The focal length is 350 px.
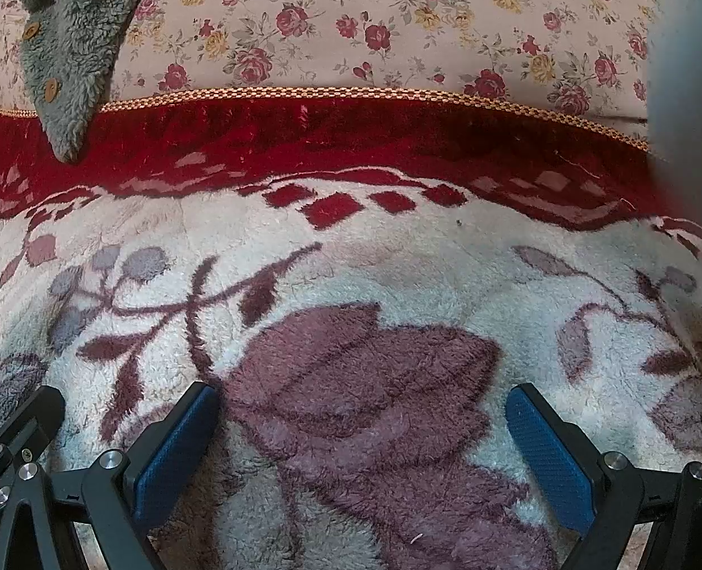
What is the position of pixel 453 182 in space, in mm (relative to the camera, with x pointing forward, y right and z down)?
(195, 61, -61)

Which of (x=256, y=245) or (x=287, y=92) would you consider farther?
(x=287, y=92)

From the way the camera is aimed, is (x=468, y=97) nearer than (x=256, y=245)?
No

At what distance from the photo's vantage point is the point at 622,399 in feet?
0.311

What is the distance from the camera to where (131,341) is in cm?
12.1

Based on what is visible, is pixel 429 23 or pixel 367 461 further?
pixel 429 23

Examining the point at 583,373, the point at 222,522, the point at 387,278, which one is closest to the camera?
the point at 222,522

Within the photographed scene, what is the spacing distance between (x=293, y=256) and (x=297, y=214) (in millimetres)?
32

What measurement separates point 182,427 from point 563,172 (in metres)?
0.262

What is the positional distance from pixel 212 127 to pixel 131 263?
14.6 centimetres

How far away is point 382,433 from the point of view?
0.320 ft

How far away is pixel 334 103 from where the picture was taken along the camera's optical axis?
231 millimetres

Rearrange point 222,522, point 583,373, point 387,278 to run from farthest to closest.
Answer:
point 387,278, point 583,373, point 222,522

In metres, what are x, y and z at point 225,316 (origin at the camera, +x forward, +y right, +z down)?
(0.129, -0.049, 0.012)

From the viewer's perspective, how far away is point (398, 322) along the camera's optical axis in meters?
0.124

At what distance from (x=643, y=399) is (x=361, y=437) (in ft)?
0.359

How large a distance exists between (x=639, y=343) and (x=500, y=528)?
9.9 centimetres

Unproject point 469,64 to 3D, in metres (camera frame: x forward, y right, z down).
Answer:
(0.211, 0.088, -0.166)

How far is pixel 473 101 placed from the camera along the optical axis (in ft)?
0.729

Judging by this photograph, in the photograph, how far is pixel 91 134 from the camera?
0.794ft

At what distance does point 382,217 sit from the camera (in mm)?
168

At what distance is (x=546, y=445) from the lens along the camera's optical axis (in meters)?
0.076

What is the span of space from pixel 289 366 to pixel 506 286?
9.2 centimetres
